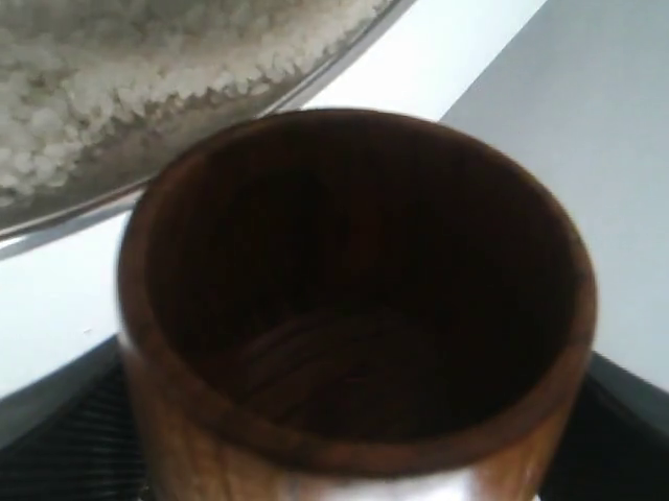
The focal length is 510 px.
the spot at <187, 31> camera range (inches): 4.0
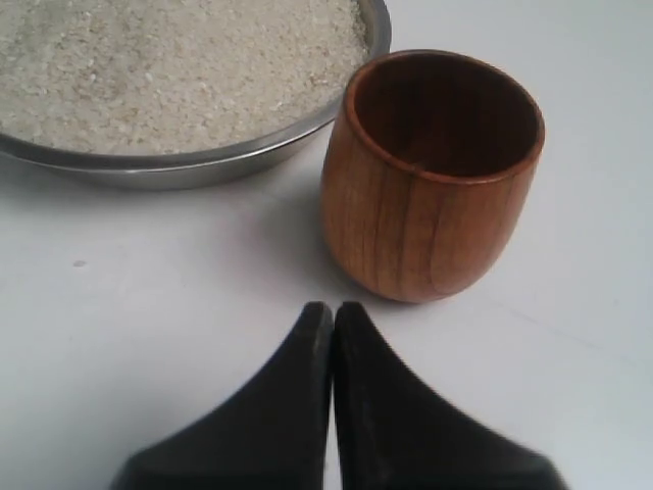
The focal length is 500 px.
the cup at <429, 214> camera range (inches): 6.1
